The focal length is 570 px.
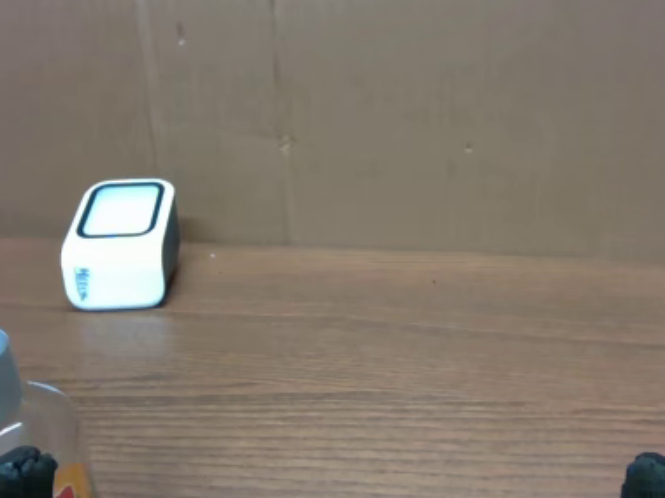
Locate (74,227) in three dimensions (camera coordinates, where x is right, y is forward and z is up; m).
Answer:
(-0.238, 0.535, 0.020)

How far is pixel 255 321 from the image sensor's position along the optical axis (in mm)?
504

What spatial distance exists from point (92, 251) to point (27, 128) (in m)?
0.25

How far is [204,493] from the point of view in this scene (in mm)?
325

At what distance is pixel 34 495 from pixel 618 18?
1.903 feet

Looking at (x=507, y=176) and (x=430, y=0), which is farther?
(x=507, y=176)

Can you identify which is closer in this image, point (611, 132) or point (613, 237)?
point (611, 132)

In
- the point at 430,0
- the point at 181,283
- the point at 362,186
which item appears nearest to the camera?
the point at 430,0

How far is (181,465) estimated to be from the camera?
34.7cm

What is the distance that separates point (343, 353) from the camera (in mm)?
452

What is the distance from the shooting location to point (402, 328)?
48.3 cm

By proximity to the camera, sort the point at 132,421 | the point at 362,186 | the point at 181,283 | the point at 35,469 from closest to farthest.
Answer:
the point at 35,469 < the point at 132,421 < the point at 181,283 < the point at 362,186

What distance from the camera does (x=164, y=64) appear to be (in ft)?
1.99

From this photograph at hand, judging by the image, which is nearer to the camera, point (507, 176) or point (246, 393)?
point (246, 393)

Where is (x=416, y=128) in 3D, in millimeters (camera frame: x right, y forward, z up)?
(87, 585, 122)

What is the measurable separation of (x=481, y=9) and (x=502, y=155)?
0.14 meters

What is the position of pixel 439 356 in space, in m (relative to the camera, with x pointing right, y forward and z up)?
(0.084, 0.442, -0.085)

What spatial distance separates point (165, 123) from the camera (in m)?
0.63

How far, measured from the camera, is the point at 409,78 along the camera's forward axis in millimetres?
567

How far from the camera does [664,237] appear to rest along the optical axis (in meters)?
0.58

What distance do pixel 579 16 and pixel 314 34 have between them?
24.8 centimetres

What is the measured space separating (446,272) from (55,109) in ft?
1.54

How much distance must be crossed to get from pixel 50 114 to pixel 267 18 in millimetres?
278
